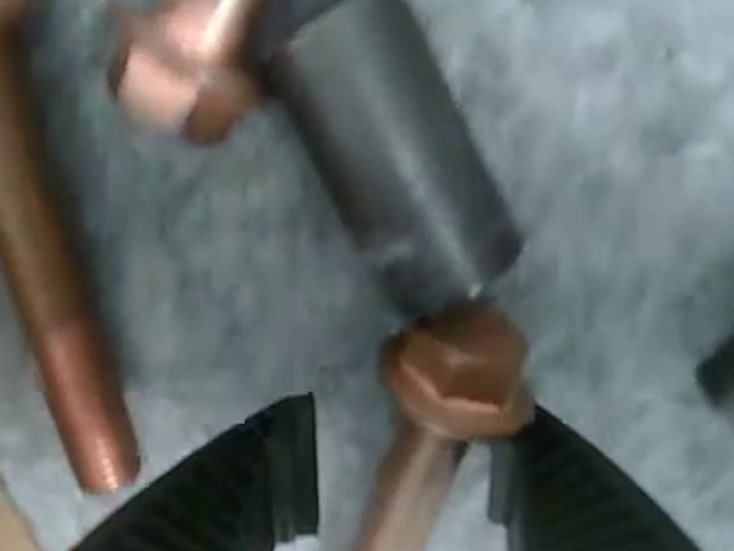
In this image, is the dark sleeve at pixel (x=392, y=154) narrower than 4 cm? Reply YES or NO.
YES
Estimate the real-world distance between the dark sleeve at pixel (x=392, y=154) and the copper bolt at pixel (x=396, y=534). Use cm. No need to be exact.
About 6 cm.
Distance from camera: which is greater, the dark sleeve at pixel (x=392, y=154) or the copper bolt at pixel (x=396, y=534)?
The copper bolt is deeper.
